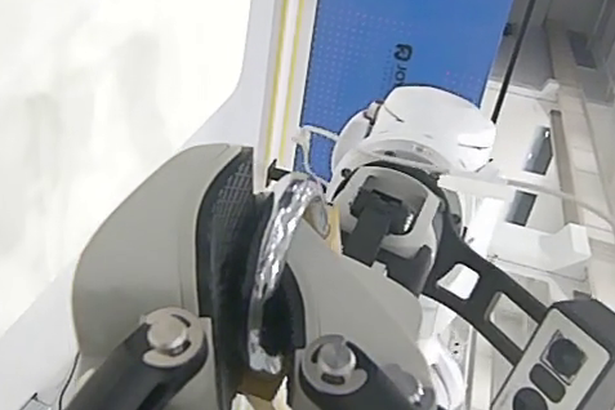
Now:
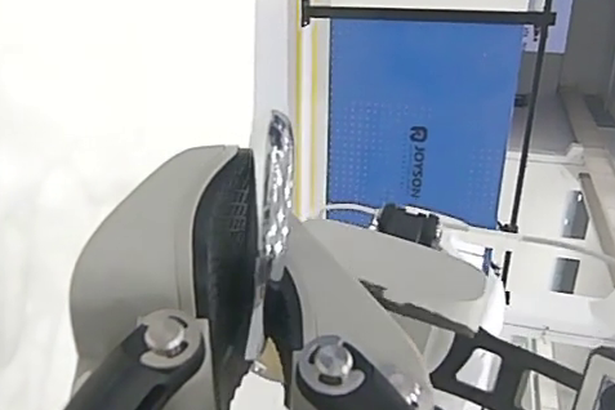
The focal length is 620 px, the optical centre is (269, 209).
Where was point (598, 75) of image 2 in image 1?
[586, 12]
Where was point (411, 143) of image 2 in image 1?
[394, 61]
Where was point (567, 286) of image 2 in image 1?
[521, 219]
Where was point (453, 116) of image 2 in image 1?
[440, 38]
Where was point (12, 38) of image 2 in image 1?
out of view
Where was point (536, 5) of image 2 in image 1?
out of view
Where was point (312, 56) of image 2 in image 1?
out of view
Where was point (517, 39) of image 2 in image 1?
out of view
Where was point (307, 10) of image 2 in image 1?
out of view
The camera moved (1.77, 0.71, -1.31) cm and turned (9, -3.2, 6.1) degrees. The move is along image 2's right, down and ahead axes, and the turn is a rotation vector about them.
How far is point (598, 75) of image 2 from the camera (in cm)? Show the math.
Match in image 1: (586, 12)
Lens distortion: small
Without the rotation = (586, 12) rotated by (-9, 3.2, -6.1) degrees = (599, 77)
Parallax in y = 77 - 75 = 2 px, too small to triangulate
Depth ~ 1064.6 cm
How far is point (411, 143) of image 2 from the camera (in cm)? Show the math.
Match in image 1: (394, 61)
Lens distortion: small
Without the rotation = (394, 61) rotated by (-9, 3.2, -6.1) degrees = (416, 146)
Parallax in x = 416 - 411 = 5 px, too small to triangulate
Depth ~ 313.8 cm
